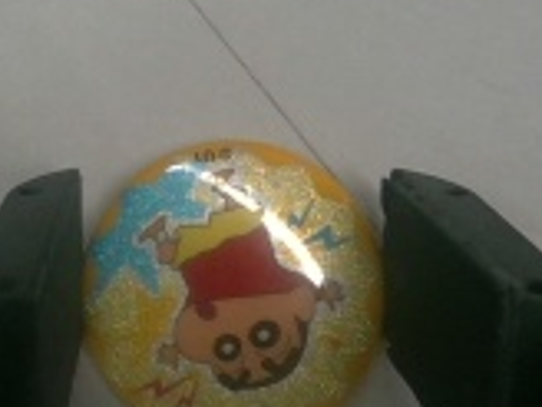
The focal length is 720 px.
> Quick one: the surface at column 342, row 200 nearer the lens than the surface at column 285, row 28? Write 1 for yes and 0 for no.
1
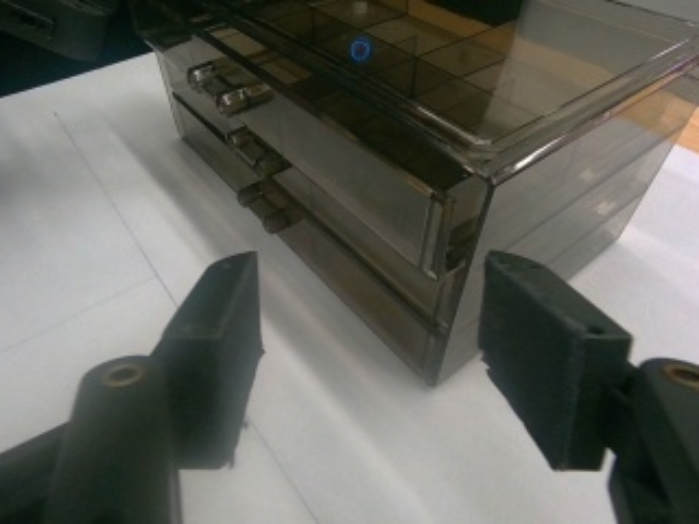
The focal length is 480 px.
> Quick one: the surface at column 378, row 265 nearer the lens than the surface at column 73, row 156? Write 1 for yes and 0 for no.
1
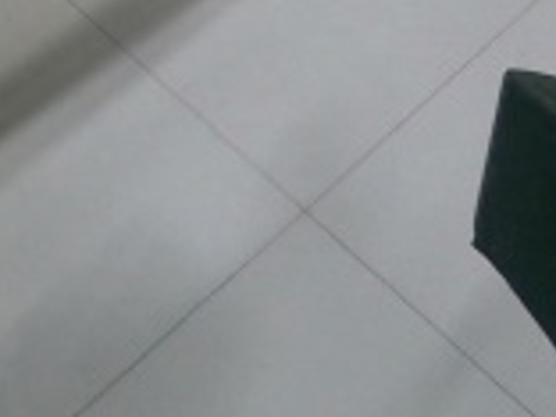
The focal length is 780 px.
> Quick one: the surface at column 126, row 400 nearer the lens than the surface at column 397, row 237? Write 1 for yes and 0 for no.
1
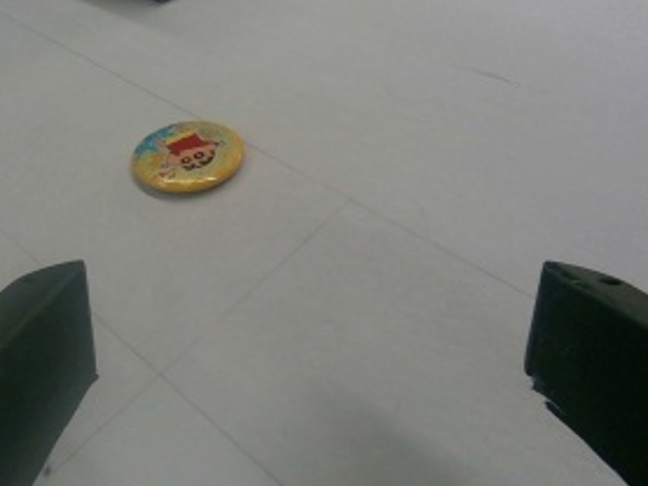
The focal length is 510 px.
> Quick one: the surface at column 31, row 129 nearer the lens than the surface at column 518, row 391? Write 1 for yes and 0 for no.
0
